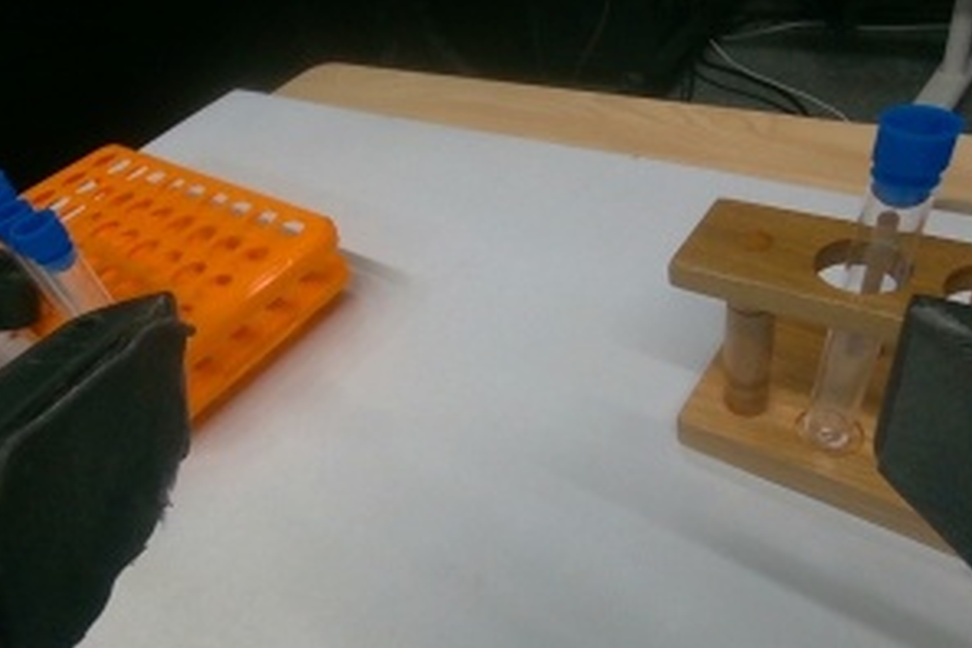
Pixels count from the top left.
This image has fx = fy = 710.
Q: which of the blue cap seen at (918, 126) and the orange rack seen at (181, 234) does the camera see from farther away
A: The orange rack
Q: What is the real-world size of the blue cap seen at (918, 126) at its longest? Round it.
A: Approx. 2 centimetres
